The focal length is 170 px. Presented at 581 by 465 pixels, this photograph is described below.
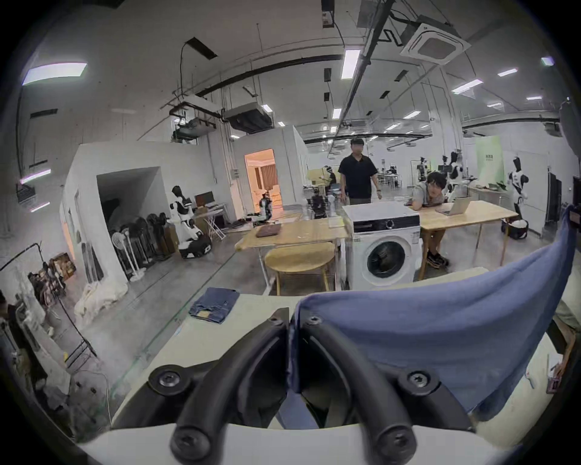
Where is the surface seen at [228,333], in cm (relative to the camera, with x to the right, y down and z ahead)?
(-30.1, 48.7, 71.3)

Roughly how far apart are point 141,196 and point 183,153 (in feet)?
6.167

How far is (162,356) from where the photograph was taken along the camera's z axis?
52.9cm

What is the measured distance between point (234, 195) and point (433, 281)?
595.4 cm

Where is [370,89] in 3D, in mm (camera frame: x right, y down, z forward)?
(3719, -6720, 5660)

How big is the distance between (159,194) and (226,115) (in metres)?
2.932

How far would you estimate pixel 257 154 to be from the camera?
588.7 cm

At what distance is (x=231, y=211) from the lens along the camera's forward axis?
18.903 ft

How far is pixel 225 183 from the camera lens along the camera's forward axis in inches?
215.67

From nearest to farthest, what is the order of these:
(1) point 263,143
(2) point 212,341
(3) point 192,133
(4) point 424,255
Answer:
1. (2) point 212,341
2. (4) point 424,255
3. (3) point 192,133
4. (1) point 263,143

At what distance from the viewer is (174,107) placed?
113.27 inches

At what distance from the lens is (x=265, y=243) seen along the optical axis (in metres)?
1.414

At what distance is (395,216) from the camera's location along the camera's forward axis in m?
1.163

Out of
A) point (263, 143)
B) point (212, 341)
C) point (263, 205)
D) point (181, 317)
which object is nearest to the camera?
point (212, 341)

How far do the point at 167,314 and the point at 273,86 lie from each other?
7.798 meters

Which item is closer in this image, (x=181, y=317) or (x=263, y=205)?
(x=181, y=317)

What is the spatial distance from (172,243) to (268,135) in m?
4.625

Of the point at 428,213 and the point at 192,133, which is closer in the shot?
the point at 428,213

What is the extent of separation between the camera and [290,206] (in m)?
6.131

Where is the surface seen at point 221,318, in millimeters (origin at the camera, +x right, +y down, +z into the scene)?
(-363, 449, 795)

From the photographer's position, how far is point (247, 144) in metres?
5.588

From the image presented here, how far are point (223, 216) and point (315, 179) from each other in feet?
13.535

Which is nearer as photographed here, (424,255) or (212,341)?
(212,341)
